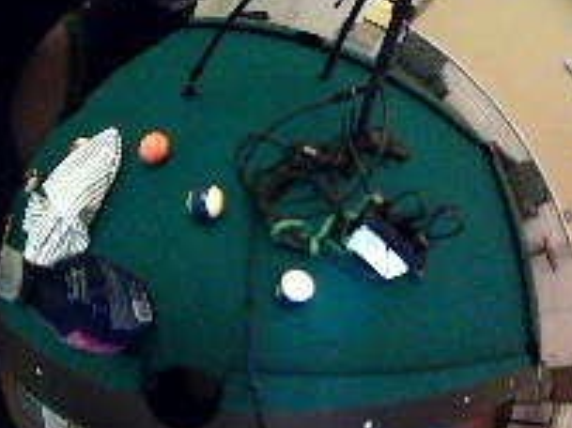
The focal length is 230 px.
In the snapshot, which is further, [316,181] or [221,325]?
[316,181]

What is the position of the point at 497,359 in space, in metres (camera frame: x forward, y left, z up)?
(0.351, -0.575, -0.374)

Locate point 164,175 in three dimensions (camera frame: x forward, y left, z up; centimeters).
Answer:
(39.8, 22.6, 7.9)

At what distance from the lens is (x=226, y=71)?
0.619m

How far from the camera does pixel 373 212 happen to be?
34.7cm

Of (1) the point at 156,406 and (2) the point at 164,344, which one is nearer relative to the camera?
(1) the point at 156,406

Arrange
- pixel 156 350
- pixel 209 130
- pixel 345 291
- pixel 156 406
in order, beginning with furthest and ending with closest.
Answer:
pixel 209 130, pixel 345 291, pixel 156 350, pixel 156 406

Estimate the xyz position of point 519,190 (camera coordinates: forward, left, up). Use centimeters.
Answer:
(137.3, -209.5, 37.4)

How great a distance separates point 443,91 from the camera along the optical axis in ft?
6.110

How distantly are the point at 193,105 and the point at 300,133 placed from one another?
0.892 ft

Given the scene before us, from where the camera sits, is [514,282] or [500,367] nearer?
[500,367]

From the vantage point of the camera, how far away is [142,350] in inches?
9.93

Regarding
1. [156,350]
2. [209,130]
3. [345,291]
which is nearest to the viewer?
[156,350]

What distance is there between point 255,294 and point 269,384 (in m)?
0.134

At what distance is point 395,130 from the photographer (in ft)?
2.216

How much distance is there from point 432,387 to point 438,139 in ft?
2.837

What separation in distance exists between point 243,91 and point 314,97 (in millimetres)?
200

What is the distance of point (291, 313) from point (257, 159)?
29.9 centimetres

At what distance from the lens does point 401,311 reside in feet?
1.213

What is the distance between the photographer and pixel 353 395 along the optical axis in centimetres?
24.7

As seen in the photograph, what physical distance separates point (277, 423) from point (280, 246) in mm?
274

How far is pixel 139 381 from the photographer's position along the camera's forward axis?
0.217 meters

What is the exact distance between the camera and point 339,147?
1.727 feet
